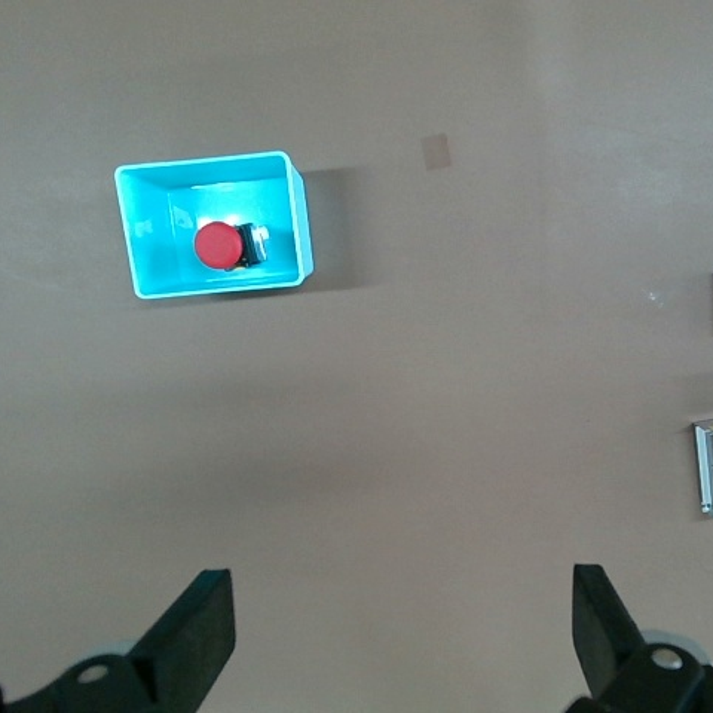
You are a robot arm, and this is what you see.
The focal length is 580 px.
> Does the red button at (219, 244) appear on the right-hand side relative to the gripper?
no
> Measured only along the gripper's pointing direction, how far away from the fingertips is the red button at (219, 244) in cm? Roughly is fine. Don't use digits.
thirty-two centimetres
